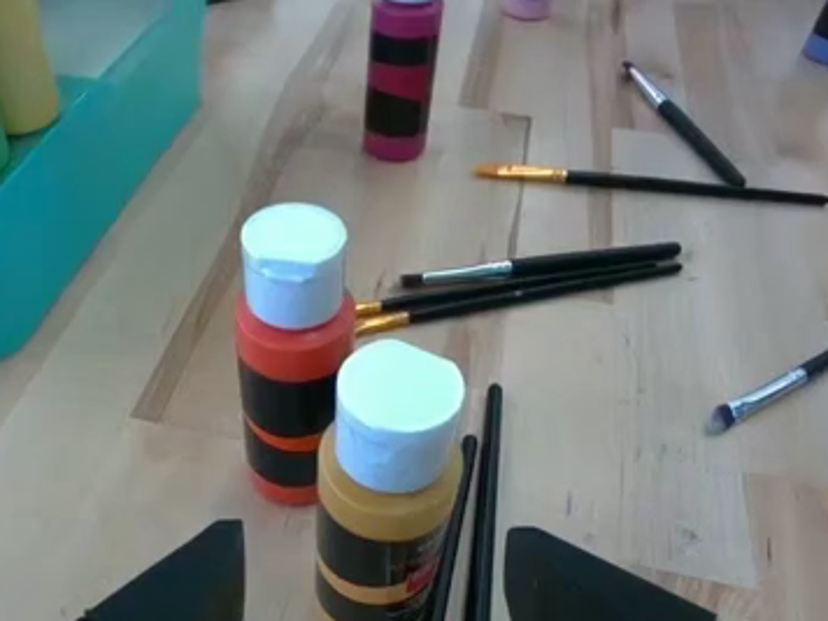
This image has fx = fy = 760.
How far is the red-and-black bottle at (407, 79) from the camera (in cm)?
37.4
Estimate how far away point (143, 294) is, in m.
0.309
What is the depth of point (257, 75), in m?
0.441
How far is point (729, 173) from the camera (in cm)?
37.8
